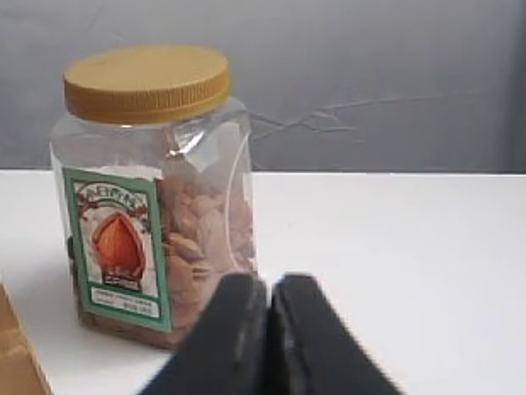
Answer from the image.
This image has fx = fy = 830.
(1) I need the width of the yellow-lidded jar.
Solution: about 4.6 inches
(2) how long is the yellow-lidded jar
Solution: about 7.3 inches
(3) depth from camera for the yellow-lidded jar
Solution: about 18.5 inches
